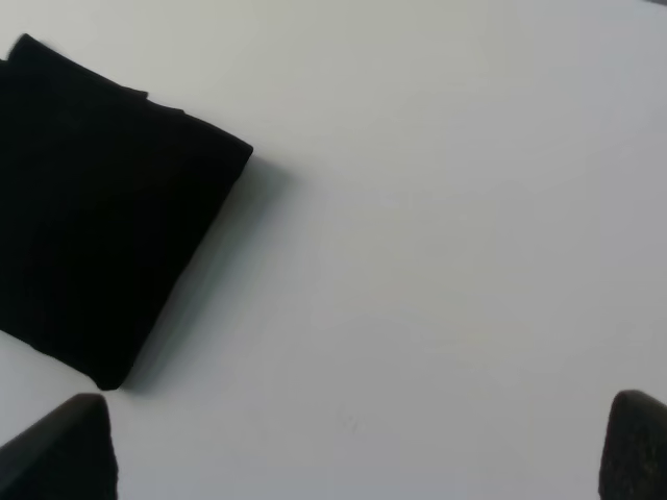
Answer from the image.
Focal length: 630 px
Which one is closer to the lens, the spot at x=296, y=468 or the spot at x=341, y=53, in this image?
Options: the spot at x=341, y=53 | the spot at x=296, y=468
the spot at x=296, y=468

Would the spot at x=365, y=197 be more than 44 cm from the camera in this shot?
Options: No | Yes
No

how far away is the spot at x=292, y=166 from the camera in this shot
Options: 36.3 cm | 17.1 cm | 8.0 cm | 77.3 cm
36.3 cm

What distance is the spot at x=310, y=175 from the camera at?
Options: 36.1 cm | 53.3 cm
36.1 cm

